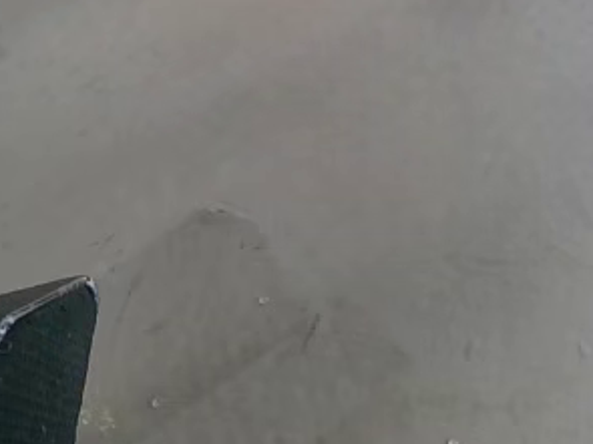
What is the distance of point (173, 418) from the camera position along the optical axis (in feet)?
0.691

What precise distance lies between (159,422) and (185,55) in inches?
5.34

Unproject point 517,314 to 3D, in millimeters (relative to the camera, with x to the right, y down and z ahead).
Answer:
(60, 25, 220)

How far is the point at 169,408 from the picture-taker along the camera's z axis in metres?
0.212

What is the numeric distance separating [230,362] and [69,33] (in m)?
0.149

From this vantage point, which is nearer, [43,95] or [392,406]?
[392,406]

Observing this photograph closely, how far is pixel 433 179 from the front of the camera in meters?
0.247

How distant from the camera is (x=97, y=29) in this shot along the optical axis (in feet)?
0.967

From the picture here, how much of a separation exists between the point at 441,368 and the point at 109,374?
0.301ft

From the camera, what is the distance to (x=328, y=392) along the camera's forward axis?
0.696 feet

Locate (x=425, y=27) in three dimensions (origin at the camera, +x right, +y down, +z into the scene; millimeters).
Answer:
(44, -69, 284)

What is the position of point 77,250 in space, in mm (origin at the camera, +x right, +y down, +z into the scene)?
(-69, 9, 243)

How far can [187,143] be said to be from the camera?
0.263m

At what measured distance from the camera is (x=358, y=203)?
0.802 feet

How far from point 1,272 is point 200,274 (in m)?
0.062

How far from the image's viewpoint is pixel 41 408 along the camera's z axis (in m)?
0.081

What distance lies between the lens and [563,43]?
275 mm

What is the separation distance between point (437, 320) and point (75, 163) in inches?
5.05

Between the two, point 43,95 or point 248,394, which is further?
point 43,95

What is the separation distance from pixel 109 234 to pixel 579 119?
15.3 cm
